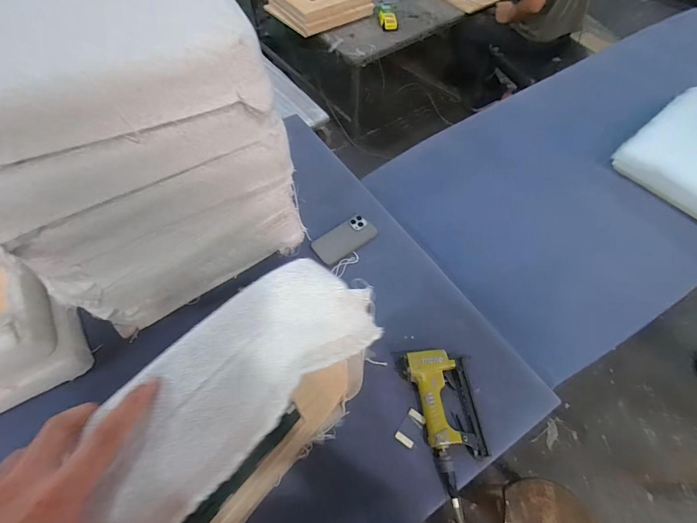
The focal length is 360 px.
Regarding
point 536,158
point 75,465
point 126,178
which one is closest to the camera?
point 75,465

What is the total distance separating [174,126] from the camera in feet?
1.504

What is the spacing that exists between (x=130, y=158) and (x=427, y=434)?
2.150ft

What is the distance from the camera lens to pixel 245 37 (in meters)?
0.438

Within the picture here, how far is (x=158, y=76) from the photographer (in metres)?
0.412

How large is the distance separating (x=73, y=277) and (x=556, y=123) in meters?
1.398

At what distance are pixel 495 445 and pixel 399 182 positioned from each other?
2.402ft

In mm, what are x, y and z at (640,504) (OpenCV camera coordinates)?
(1039, 867, 1300)

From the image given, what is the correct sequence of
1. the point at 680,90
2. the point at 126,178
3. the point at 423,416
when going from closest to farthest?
the point at 126,178
the point at 423,416
the point at 680,90

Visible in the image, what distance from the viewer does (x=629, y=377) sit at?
5.019ft

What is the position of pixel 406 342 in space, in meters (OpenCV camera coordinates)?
(0.123, 0.172, 0.763)

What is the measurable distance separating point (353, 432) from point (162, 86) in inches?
25.22

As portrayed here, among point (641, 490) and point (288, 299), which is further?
point (641, 490)

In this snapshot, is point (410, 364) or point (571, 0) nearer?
point (410, 364)

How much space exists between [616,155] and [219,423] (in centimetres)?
129.5

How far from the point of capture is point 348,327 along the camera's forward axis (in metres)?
0.360

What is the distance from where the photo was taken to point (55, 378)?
0.722 metres

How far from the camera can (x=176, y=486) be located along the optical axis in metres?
0.272

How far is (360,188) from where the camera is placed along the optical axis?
41.10 inches

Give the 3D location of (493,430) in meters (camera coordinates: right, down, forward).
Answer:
(0.267, 0.310, 0.665)

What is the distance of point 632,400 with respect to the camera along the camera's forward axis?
1.489 metres

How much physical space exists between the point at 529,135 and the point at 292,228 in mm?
915

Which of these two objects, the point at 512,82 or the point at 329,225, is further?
the point at 512,82
